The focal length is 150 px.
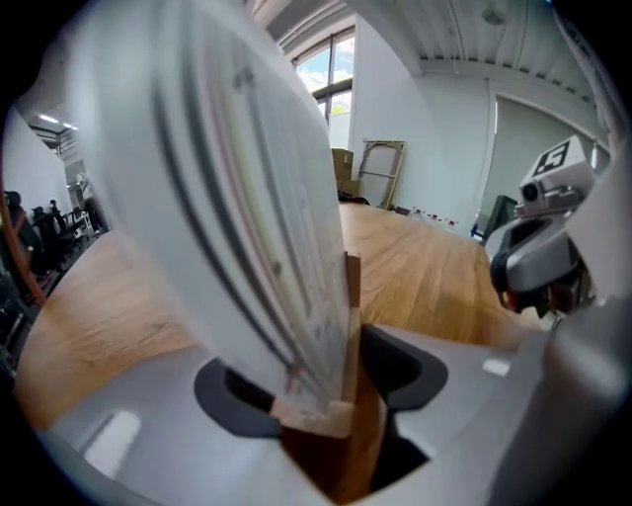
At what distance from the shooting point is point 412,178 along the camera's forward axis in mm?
1871

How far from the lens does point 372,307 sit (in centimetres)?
14.9

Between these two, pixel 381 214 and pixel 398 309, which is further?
pixel 381 214

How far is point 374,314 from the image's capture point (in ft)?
0.48

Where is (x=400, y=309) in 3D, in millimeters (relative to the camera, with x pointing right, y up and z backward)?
(89, -62, -145)

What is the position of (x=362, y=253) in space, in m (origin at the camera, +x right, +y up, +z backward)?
(0.074, -0.001, -0.243)

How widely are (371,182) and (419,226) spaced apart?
225.2 cm

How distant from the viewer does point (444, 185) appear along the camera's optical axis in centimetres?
158.2

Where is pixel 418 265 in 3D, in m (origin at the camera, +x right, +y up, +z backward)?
(0.165, -0.020, -0.220)

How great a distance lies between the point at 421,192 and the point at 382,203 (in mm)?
606

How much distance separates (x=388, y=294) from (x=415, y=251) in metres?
0.15

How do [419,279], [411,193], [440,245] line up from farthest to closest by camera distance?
[411,193] > [440,245] > [419,279]

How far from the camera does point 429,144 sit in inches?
60.19

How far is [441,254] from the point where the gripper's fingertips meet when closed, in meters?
0.29

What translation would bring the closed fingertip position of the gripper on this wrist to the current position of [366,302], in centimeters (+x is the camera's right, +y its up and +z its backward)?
(4.5, -0.1, -4.4)

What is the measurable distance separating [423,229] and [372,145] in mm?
2545

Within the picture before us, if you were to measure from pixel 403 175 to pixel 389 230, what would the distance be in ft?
7.43

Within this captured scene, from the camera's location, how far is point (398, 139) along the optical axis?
5.909ft

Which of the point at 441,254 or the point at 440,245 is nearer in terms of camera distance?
the point at 441,254

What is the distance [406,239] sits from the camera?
0.31 metres

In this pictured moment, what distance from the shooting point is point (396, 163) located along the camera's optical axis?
6.234 feet

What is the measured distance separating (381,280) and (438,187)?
2.37 metres

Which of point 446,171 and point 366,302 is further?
point 446,171

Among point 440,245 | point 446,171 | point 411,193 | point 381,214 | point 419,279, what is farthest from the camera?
point 411,193

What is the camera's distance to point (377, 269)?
8.17 inches
